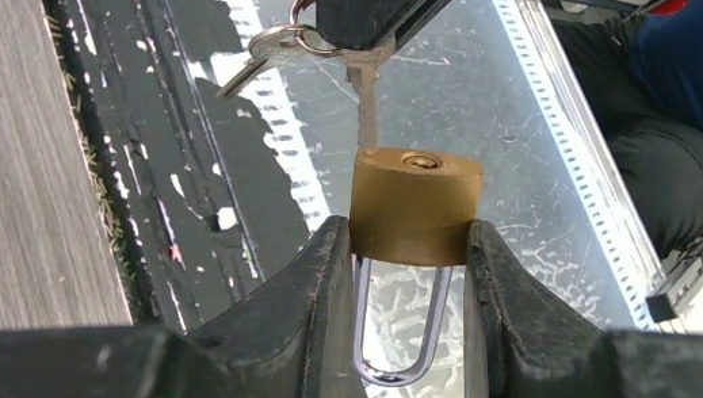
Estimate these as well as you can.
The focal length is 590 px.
- camera depth of pixel column 497, row 68 (inches): 23.6
- camera depth of pixel column 660, row 195 (inches): 27.9
- camera depth of pixel column 496, row 202 (inches): 20.2
- camera depth of pixel column 323, row 306 (inches): 3.7
- camera depth of pixel column 91, row 79 (inches): 12.9
- camera depth of pixel column 255, row 206 (inches): 14.2
- camera range to pixel column 514, row 351 (inches): 2.7
- distance pixel column 497, row 68 to pixel column 255, row 206 (inches): 13.7
